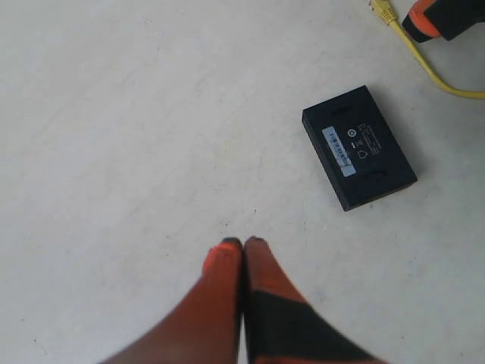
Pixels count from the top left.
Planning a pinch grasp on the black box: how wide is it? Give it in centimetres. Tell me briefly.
Maybe 5.4 centimeters.

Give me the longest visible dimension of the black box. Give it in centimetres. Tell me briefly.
Around 8.1 centimeters long.

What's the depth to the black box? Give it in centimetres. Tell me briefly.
Roughly 26.6 centimeters from the viewpoint.

